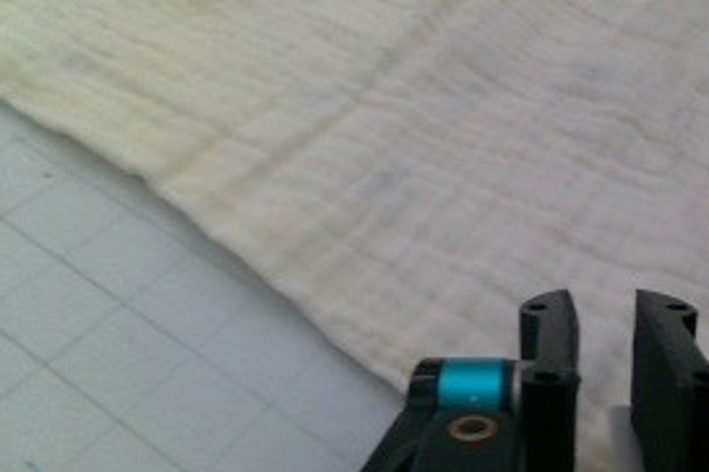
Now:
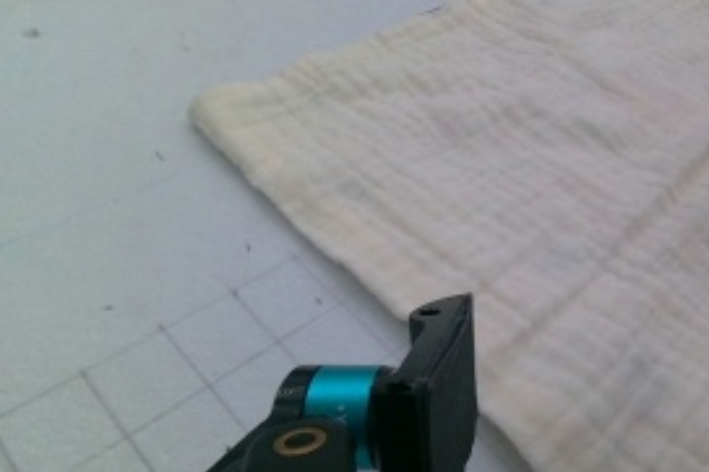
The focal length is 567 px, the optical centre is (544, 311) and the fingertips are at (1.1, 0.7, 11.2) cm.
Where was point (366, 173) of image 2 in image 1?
[94, 45]
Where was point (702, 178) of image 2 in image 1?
[464, 5]
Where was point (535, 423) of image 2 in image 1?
[264, 237]
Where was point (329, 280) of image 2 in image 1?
[60, 155]
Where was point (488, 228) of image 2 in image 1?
[236, 82]
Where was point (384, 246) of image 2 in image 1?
[113, 110]
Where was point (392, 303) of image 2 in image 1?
[118, 159]
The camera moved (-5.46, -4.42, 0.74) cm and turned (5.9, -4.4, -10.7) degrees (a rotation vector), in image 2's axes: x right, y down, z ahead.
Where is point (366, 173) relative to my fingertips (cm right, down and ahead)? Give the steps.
Same point in image 1: (94, 45)
Lens distortion: small
With the camera's turn undone = (94, 45) rotated by (-5.9, 4.4, 10.7) degrees = (225, 58)
Disparity in x = 225 − 366 = -141 px
Pixels from centre = 225 − 544 = -319 px
Depth = (focal length × move right − pixels from centre × move ahead) ÷ disparity = (567 × (-5.46) − (-319) × 0.74) ÷ (-141) = (-3095.82 − (-236.06)) ÷ (-141) = -2859.76 ÷ (-141) = 20.3 cm
Right of the camera = (x − centre x) × depth ÷ focal length = (366 − 544) × 20.3 ÷ 567 = -6.4 cm
Down from the camera = (y − centre y) × depth ÷ focal length = (173 − 311) × 20.3 ÷ 567 = -4.9 cm
Offset = (right, down, depth) − fingertips = (-6.4, -4.9, 20.3) − (1.1, 0.7, 11.2) = (-7.5, -5.6, 9.1) cm
Would closing now pinch that exact spot? no
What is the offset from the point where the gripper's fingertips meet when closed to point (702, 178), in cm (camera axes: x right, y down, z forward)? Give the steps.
Same point in image 1: (464, 5)
Lens distortion: small
With the camera's turn undone = (464, 5) rotated by (-5.9, 4.4, 10.7) degrees = (560, 73)
Disparity in x = 560 − 702 = -142 px
Pixels from centre = 560 − 544 = 16 px
Depth = (focal length × move right − pixels from centre × move ahead) ÷ disparity = (567 × (-5.46) − 16 × 0.74) ÷ (-142) = (-3095.82 − 11.84) ÷ (-142) = -3107.66 ÷ (-142) = 21.9 cm
Right of the camera = (x − centre x) × depth ÷ focal length = (702 − 544) × 21.9 ÷ 567 = 6.1 cm
Down from the camera = (y − centre y) × depth ÷ focal length = (178 − 311) × 21.9 ÷ 567 = -5.1 cm
Offset = (right, down, depth) − fingertips = (6.1, -5.1, 21.9) − (1.1, 0.7, 11.2) = (5.0, -5.8, 10.7) cm
Would closing now pinch that exact spot? no
